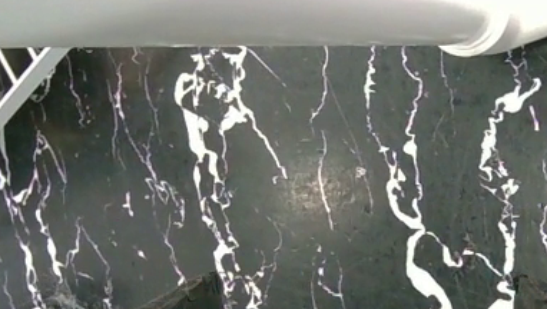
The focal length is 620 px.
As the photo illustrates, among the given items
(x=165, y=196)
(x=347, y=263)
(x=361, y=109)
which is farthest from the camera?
(x=165, y=196)

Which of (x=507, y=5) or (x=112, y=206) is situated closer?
(x=507, y=5)

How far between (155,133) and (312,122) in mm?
119

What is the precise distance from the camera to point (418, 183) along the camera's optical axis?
0.304m

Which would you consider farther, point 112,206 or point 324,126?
point 112,206

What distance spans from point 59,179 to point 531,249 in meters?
0.340

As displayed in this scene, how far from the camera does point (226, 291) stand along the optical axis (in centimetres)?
39.9

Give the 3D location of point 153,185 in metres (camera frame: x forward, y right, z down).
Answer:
(0.421, -0.074, 0.021)

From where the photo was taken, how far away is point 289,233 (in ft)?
1.180

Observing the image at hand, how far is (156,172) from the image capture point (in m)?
0.417

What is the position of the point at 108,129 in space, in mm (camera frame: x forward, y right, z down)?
(437, -105, -15)

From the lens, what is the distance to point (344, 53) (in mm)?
318

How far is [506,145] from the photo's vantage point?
0.273 metres

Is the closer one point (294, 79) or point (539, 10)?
point (539, 10)

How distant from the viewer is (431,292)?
0.309m

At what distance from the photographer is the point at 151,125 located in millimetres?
412

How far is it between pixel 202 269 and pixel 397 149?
165mm

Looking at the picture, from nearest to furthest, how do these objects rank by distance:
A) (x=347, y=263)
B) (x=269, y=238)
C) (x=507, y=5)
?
(x=507, y=5) → (x=347, y=263) → (x=269, y=238)

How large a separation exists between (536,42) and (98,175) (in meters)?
0.307

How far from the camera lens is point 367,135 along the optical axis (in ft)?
1.041

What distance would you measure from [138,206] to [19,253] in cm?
15.3

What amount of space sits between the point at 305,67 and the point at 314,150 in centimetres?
4.4

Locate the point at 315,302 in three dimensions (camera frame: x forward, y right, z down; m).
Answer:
(0.358, 0.025, 0.086)
